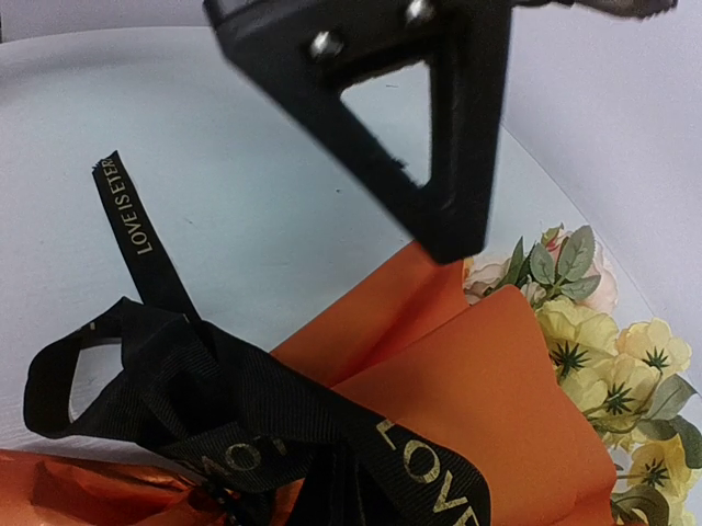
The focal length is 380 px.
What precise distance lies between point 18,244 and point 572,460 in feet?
0.968

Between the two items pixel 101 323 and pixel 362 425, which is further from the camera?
pixel 101 323

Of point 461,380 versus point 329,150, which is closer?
point 329,150

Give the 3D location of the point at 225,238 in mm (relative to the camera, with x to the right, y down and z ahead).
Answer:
(-73, -16, 228)

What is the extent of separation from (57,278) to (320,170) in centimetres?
21.0

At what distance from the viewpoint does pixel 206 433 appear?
0.082m

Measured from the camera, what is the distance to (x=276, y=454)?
0.082 metres

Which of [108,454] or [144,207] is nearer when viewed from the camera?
[108,454]

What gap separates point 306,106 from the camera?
0.078 m

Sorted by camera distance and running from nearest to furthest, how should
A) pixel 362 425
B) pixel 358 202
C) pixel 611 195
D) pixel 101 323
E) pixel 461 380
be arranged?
pixel 362 425, pixel 461 380, pixel 101 323, pixel 358 202, pixel 611 195

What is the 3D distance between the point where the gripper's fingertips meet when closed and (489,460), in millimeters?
45

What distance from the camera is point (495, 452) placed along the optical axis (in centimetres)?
10.2

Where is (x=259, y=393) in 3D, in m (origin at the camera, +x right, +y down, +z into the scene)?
(-0.020, 0.031, 0.086)

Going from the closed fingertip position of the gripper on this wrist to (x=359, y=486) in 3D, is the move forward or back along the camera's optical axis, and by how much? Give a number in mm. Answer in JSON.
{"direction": "back", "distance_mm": 30}

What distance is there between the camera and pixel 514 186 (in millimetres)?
415

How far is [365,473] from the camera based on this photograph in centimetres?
6.7

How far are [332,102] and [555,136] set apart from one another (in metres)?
0.563

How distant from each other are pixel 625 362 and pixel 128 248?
310 mm

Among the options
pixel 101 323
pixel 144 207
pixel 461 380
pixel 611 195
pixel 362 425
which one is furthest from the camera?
pixel 611 195

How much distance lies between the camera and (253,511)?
6.1 cm

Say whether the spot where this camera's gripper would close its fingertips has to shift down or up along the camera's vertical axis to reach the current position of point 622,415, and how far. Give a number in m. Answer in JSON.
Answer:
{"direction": "down", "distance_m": 0.036}

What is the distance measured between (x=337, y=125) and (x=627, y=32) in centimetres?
56.0

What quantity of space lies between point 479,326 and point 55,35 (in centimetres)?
53.6

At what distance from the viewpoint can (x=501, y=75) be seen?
0.074 meters

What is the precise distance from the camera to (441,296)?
0.183 metres

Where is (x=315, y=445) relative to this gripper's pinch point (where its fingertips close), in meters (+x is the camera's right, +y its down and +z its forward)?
(-0.008, -0.011, -0.017)

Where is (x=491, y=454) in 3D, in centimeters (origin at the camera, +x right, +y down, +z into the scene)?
(4.7, 6.0, 10.2)
